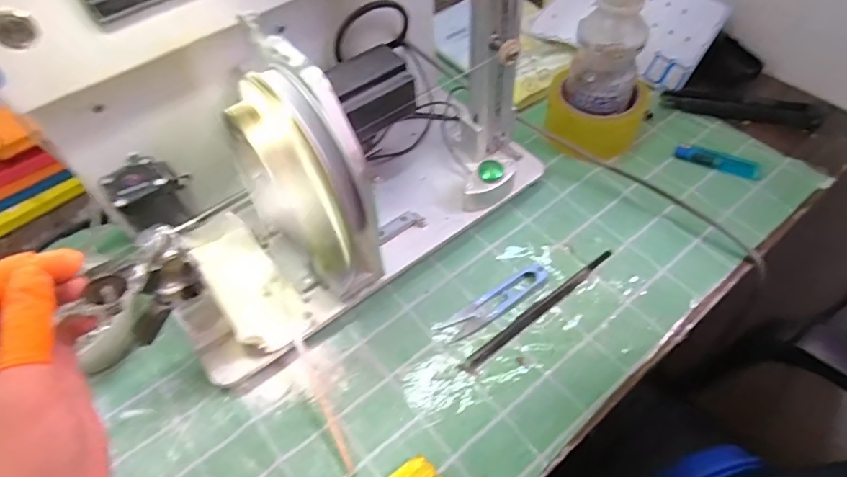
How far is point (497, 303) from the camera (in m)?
0.424
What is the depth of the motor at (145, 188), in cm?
40.5
